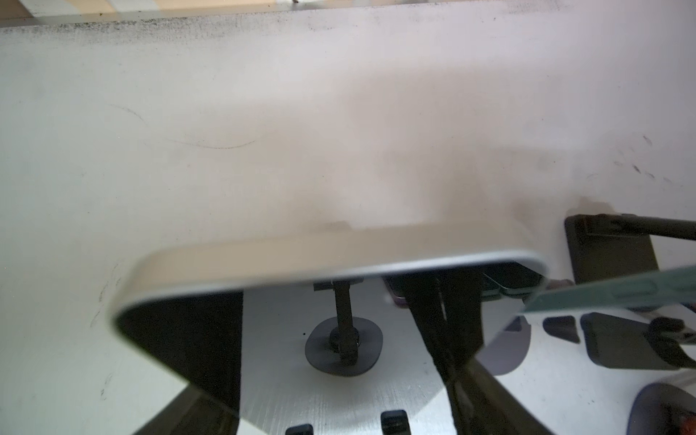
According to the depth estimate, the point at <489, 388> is 6.9 centimetres from the camera.
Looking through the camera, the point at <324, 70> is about 24.5 centimetres away.
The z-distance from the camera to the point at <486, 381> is 7.1 centimetres.
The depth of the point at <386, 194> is 21.6 centimetres.
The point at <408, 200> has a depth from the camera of 21.6 centimetres.
